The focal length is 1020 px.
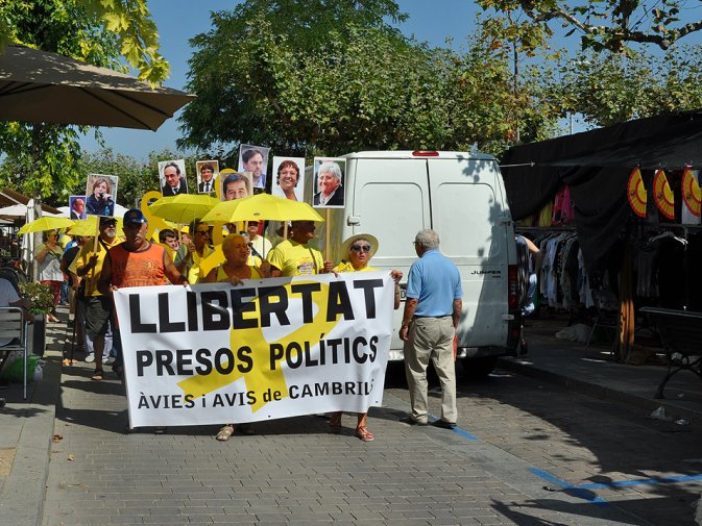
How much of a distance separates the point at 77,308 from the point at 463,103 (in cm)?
1114

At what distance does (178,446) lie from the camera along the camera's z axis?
874 centimetres

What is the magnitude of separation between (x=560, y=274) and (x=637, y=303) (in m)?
1.80

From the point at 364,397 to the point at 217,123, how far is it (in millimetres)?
35366

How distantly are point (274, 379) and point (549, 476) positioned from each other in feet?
8.56

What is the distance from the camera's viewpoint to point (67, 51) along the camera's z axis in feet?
72.2

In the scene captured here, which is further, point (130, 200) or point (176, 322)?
point (130, 200)

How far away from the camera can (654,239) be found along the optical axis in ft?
48.5

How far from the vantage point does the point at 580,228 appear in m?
15.5

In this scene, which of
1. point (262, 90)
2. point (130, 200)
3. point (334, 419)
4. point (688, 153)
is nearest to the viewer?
point (334, 419)

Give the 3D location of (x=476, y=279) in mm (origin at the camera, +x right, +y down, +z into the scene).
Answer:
(1503, 201, 12319)

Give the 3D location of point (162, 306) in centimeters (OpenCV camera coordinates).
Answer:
(-168, 39, 904)

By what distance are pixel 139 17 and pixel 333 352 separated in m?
3.50

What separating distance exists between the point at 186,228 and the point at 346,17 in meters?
29.5

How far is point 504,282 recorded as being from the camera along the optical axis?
490 inches

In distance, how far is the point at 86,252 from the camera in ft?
45.2

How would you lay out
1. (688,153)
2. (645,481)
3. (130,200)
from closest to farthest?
(645,481) → (688,153) → (130,200)

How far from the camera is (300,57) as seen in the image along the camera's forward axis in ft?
100

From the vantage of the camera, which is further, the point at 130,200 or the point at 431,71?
the point at 130,200

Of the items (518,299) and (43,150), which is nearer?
(518,299)

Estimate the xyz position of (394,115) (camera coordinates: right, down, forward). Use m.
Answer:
(0.93, -3.16, 21.80)

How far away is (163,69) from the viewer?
8.02 m

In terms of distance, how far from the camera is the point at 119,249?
1065 centimetres
